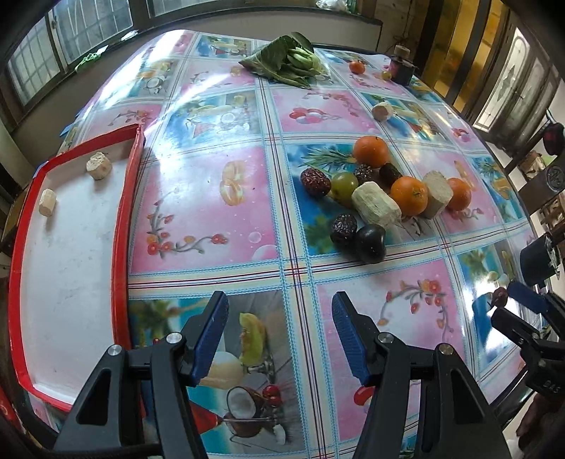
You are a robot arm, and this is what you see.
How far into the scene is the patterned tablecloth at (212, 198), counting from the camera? approximately 18.1 centimeters
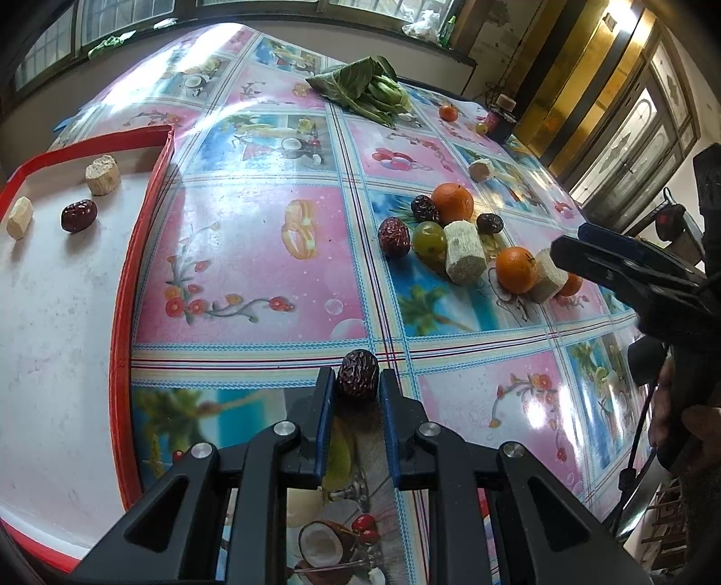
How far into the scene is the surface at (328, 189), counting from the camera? approximately 19.6 centimeters
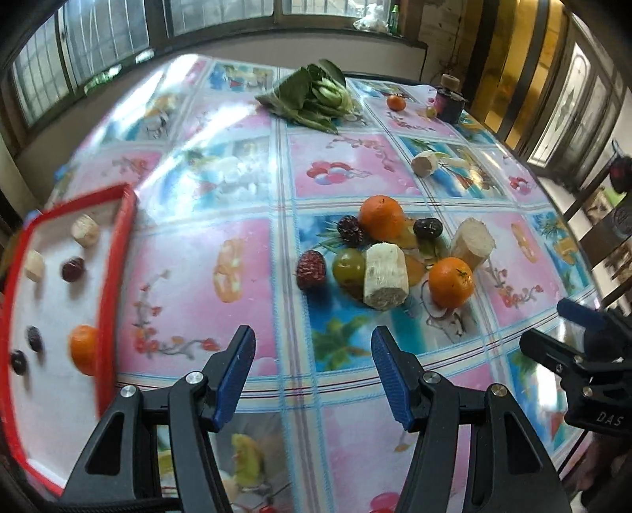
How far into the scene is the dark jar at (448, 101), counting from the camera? approximately 30.8 centimeters
